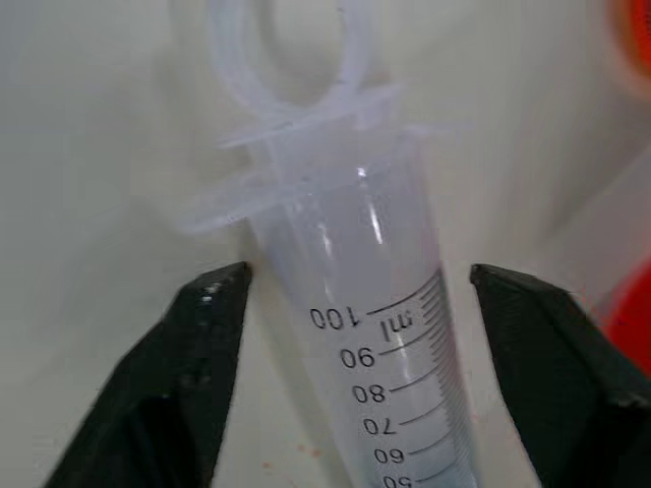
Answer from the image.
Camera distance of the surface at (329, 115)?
About 82mm.

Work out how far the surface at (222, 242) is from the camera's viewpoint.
About 94mm.

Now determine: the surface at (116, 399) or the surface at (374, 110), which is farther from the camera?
The surface at (374, 110).

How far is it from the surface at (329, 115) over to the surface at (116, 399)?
About 64mm.

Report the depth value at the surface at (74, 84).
About 78mm.

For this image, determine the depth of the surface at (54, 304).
About 86mm.

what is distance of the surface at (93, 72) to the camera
About 78mm.

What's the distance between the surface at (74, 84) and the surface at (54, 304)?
About 47mm.

